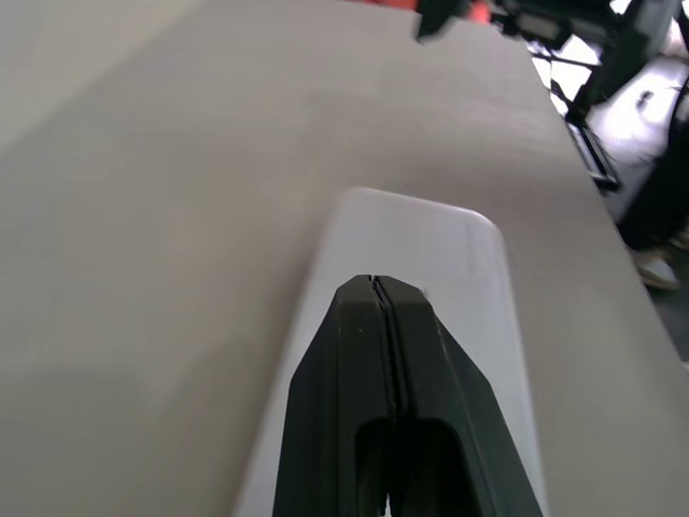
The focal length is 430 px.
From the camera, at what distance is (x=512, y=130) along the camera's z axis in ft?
1.23

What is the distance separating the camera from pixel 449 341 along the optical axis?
7.0cm

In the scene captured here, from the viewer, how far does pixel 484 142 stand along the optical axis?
0.35 m

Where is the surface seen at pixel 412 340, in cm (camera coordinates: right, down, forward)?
(1.1, 1.3, 6.7)

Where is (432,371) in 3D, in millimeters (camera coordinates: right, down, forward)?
(13, 16, 63)

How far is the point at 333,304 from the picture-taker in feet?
0.24

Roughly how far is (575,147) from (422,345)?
384 millimetres

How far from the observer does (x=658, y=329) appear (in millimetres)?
235

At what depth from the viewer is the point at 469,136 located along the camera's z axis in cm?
35.2

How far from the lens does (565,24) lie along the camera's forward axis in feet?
0.77

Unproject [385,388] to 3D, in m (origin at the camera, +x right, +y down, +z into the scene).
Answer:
(0.006, 0.019, 0.061)

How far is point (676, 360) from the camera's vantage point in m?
0.22

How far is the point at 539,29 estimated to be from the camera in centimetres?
24.1
